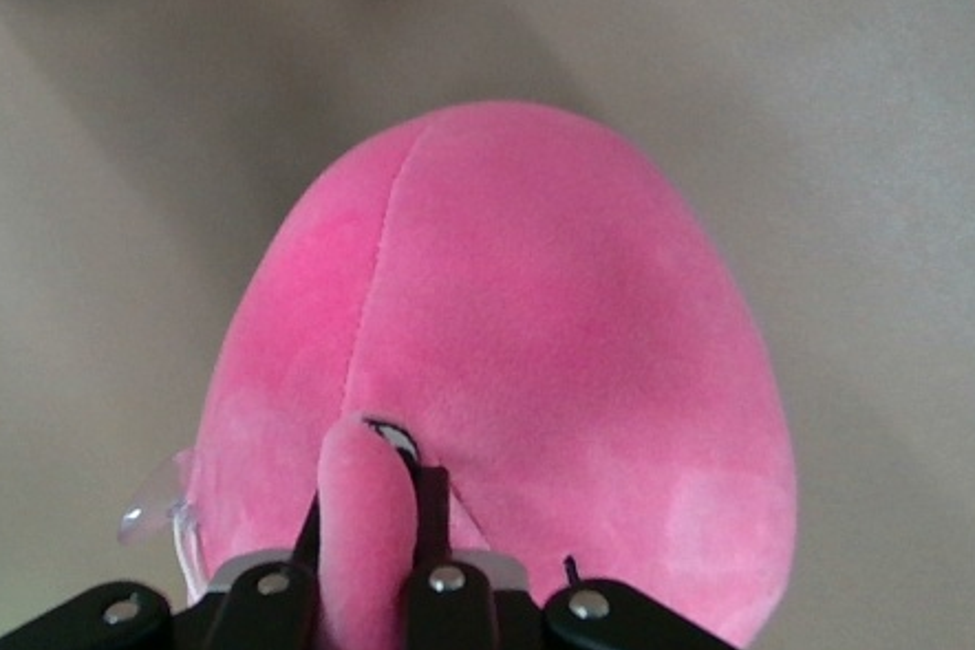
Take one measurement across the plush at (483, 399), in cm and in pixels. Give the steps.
True size ≈ 13.5 cm
Edge pixels: (187, 464), (759, 340)
Apparent size = √((759 - 187)² + (464 - 340)²) = 585 px
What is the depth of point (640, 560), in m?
0.16
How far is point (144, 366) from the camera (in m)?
0.53
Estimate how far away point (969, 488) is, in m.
0.37
